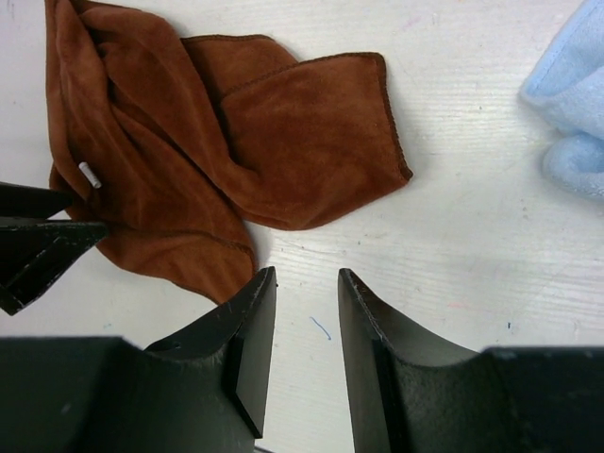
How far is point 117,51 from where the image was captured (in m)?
0.310

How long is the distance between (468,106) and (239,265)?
20.9cm

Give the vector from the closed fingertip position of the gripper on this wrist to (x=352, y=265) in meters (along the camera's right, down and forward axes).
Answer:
(0.034, 0.007, 0.130)

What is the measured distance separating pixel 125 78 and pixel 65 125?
0.089m

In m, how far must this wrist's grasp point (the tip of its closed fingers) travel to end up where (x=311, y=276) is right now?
0.147

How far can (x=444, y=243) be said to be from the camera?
250 mm

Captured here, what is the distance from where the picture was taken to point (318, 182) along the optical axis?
251 millimetres

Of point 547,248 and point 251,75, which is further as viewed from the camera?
point 251,75

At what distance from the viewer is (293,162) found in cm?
25.2

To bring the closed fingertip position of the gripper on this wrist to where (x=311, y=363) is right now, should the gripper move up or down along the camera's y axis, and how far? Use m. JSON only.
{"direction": "down", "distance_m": 0.091}

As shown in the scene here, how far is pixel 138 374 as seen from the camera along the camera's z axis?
1.52 inches

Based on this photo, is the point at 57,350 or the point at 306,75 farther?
the point at 306,75

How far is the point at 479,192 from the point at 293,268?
0.487 ft

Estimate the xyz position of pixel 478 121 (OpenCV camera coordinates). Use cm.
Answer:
(10.5, -6.9, 23.0)

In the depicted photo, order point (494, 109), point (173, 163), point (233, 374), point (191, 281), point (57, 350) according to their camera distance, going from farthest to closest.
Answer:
point (191, 281), point (173, 163), point (494, 109), point (233, 374), point (57, 350)

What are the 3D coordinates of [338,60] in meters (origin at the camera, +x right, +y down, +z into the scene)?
(0.019, -0.113, 0.243)

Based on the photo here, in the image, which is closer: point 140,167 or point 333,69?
point 333,69

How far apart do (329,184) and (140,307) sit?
254mm

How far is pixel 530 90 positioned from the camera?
21.3cm

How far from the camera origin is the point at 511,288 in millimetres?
238

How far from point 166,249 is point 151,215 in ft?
0.109

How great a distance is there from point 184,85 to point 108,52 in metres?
0.096

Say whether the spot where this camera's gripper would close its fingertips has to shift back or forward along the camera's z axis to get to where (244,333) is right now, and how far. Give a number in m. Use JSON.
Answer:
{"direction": "back", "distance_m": 0.067}

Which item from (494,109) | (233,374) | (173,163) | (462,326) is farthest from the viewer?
(173,163)

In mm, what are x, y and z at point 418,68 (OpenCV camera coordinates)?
(71, -106, 239)

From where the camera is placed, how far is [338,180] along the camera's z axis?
24.8 centimetres

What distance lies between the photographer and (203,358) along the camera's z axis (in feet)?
0.191
